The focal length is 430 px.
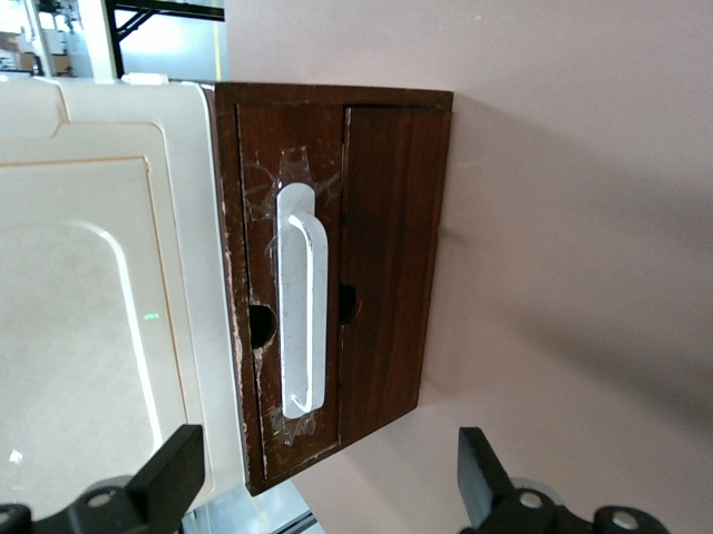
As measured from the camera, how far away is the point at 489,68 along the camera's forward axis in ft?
1.105

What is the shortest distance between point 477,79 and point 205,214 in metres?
0.238

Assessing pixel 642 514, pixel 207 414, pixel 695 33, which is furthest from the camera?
pixel 207 414

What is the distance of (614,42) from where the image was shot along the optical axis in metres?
0.264

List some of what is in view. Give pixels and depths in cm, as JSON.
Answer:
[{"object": "white handle", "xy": [303, 316], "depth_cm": 34.0}, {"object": "drawer", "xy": [335, 268], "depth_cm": 36.1}, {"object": "cream panel", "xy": [88, 312], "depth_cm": 26.5}]

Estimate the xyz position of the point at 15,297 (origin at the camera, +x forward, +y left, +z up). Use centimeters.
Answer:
(24.0, 19.3, -1.4)

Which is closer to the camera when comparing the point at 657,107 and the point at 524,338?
the point at 657,107

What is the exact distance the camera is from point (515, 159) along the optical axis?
33.7cm

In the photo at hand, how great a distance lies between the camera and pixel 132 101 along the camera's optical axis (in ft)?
0.789

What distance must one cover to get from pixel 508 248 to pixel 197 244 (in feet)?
0.801

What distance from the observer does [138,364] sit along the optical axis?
29.6 centimetres

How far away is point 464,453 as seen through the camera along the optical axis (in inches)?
5.52

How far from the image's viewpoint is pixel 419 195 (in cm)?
38.3

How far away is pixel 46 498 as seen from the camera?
0.291m

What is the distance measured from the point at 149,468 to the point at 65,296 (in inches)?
7.39

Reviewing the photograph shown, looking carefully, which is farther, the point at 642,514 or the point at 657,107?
the point at 657,107

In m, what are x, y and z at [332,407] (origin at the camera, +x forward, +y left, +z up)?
(0.423, 0.027, -0.132)

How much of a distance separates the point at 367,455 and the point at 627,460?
404 millimetres
